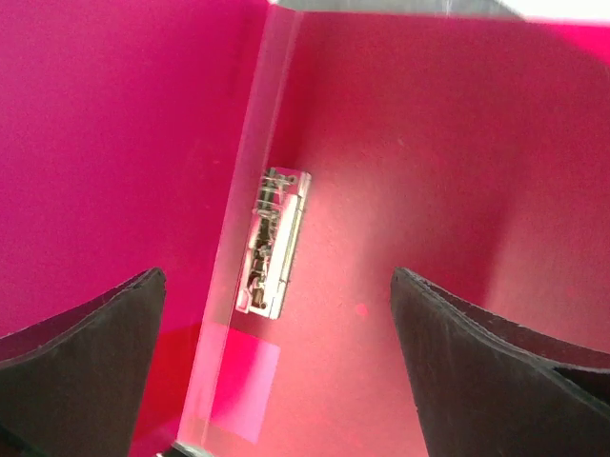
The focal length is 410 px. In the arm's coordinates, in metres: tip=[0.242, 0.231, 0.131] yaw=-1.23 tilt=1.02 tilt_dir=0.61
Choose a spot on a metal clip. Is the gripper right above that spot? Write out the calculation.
Metal clip: pixel (285, 183)
Spot straight below the gripper: (352, 271)
Error right in the image ≈ -0.042 m
Error up in the image ≈ 0.057 m
Image right, in the arm's axes = (cos(yaw), sin(yaw)) = (cos(-1.23), sin(-1.23)) = (0.334, -0.942)
Image up, in the arm's axes = (-sin(yaw), cos(yaw)) = (0.942, 0.334)
Move = error right × image right + error up × image up = -0.042 × (0.334, -0.942) + 0.057 × (0.942, 0.334) = (0.040, 0.059) m
Goal = tip + move = (0.242, 0.231) + (0.040, 0.059) = (0.282, 0.290) m
Length of the move = √(0.040² + 0.059²) = 0.071 m
Lined up (within 0.02 m)? 0.071 ≥ 0.02, so no
